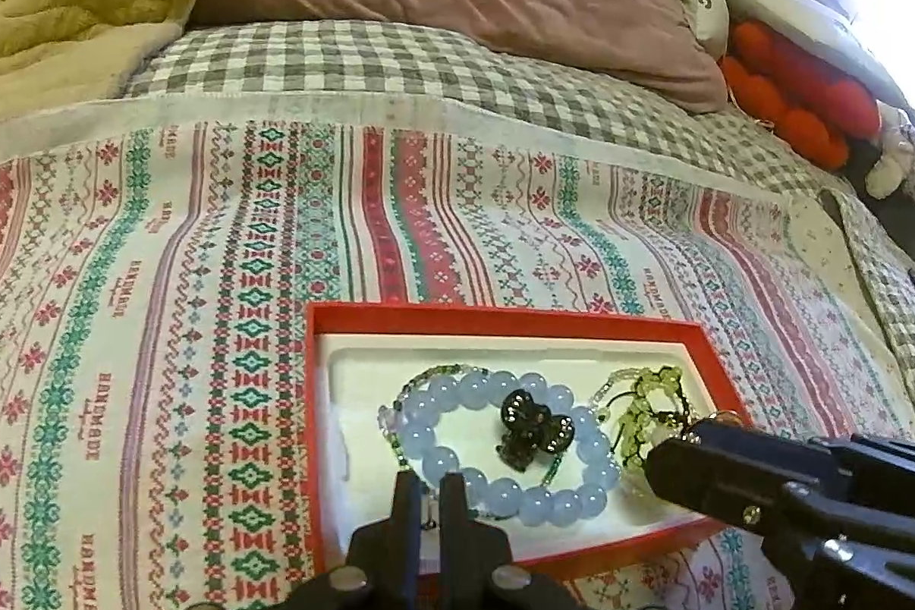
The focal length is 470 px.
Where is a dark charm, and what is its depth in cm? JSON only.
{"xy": [532, 429], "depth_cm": 14.7}
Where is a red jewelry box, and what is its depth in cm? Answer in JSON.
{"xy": [363, 350], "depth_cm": 16.2}
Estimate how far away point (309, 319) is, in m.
0.14
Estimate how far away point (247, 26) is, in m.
0.35
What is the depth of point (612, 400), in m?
0.18
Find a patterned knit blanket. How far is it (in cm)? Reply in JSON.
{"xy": [77, 445], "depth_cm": 14.7}
